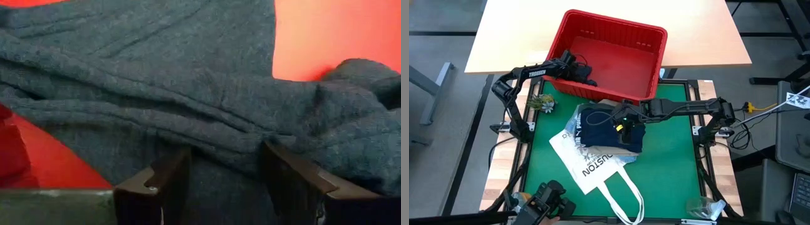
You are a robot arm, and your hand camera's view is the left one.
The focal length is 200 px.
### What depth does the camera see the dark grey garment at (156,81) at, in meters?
0.114

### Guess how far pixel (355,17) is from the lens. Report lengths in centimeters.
14.4

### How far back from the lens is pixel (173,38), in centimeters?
12.8

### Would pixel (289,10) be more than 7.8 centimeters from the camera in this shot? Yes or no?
Yes

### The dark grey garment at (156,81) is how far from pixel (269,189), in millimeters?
80

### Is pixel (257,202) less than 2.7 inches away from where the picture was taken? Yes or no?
No

